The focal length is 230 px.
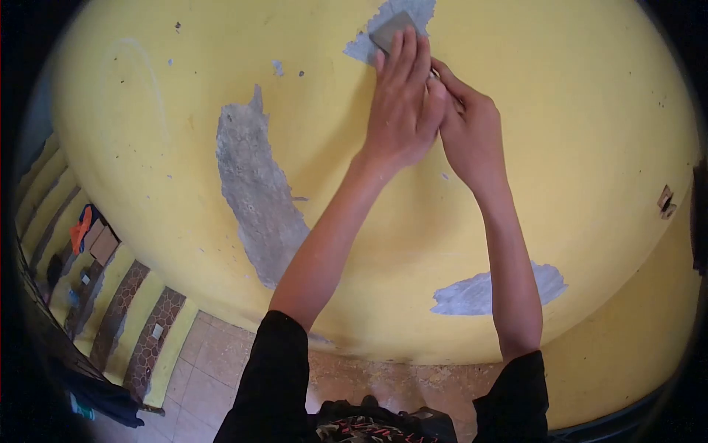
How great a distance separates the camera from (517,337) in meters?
0.21

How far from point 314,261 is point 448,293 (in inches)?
19.58

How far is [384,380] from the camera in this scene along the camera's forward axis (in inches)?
47.76

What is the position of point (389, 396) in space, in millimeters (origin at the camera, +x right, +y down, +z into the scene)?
(179, 1166, 1130)

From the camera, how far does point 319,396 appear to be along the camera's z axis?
1135mm

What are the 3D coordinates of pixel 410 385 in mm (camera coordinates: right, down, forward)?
(326, 1133, 1195)

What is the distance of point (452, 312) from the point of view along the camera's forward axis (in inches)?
27.09

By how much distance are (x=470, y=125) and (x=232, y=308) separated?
4.899 ft

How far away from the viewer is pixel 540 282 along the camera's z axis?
505 millimetres

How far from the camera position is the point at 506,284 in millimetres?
211

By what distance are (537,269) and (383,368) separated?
124.1 cm

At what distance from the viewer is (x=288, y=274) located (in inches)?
11.00

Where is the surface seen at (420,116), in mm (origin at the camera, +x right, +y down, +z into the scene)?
(57, -99, 201)

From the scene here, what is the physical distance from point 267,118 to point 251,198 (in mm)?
205

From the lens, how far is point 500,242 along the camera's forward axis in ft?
0.66

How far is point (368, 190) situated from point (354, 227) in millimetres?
48

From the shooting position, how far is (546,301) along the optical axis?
1.962 ft
